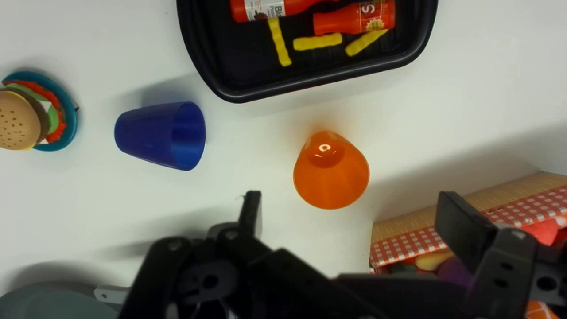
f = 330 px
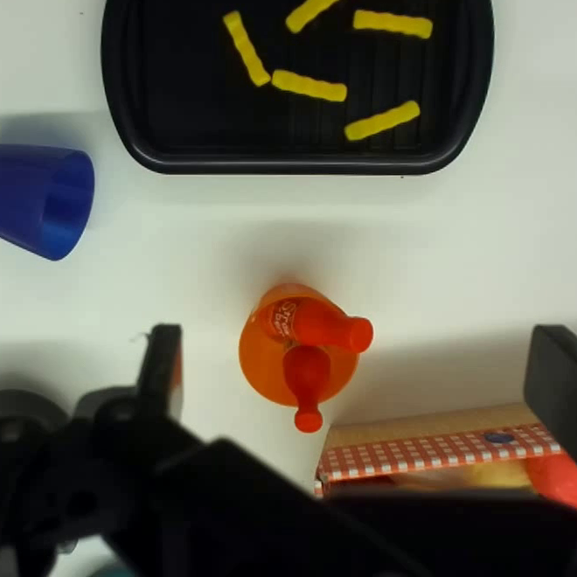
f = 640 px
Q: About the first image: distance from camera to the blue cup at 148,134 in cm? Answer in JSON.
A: {"estimate_cm": 34.2}
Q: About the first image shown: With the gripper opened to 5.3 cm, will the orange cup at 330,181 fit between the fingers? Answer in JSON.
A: {"estimate": false}
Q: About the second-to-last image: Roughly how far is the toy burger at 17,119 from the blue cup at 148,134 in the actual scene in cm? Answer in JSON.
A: {"estimate_cm": 13.6}
